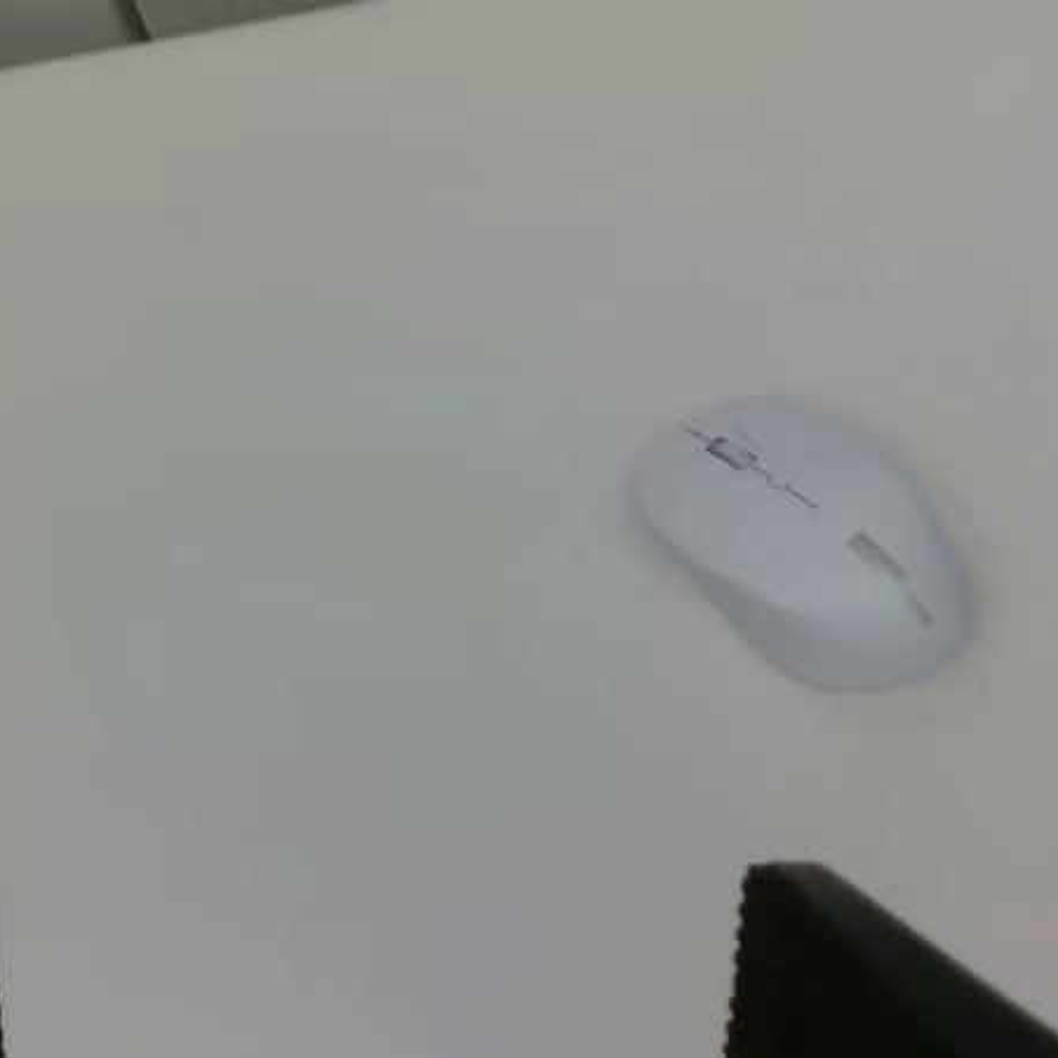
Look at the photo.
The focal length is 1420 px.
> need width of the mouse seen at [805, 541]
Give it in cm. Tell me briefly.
To grasp the mouse seen at [805, 541], the gripper must open about 6.5 cm.
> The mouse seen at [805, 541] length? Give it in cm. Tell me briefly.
Judging from the image, the mouse seen at [805, 541] is about 10.1 cm long.
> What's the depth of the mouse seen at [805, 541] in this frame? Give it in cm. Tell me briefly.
In this image, the depth of the mouse seen at [805, 541] is roughly 39.6 cm.
